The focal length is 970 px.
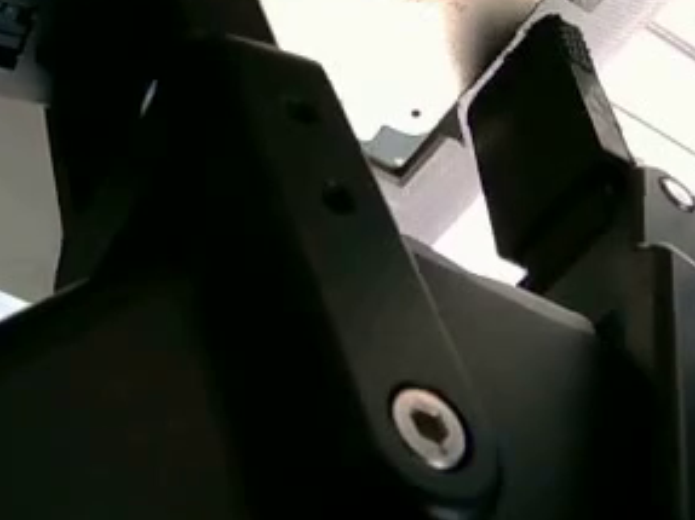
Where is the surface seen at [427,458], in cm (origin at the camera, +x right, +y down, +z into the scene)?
(0.5, 1.3, 6.7)

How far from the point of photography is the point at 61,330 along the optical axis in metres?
0.07

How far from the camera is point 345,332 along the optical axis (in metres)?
0.07

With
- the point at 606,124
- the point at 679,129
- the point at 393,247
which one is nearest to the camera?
the point at 393,247

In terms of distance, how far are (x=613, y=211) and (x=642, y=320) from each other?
1.09 inches

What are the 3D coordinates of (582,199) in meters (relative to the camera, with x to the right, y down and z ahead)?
(0.032, -0.008, 0.133)

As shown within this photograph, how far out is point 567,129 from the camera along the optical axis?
13.9 cm

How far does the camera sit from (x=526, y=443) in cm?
8.4

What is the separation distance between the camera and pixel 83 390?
0.07m

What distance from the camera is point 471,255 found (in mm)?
211

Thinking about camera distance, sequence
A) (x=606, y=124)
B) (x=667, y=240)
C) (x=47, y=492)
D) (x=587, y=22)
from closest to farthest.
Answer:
1. (x=47, y=492)
2. (x=667, y=240)
3. (x=606, y=124)
4. (x=587, y=22)

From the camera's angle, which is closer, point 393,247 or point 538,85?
point 393,247

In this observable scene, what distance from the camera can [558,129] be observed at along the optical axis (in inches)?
5.54

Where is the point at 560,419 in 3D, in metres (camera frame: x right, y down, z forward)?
(0.019, 0.014, 0.089)

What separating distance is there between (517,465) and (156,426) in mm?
30

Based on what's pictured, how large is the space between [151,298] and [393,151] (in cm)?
9.7

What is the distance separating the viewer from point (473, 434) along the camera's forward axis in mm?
72

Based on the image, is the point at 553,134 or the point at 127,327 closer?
the point at 127,327

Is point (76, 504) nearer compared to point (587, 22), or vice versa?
point (76, 504)

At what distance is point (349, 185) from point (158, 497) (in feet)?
0.11

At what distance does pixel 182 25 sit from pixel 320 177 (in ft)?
0.09

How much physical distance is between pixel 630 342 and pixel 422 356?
3.5cm

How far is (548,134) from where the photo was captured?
0.467ft
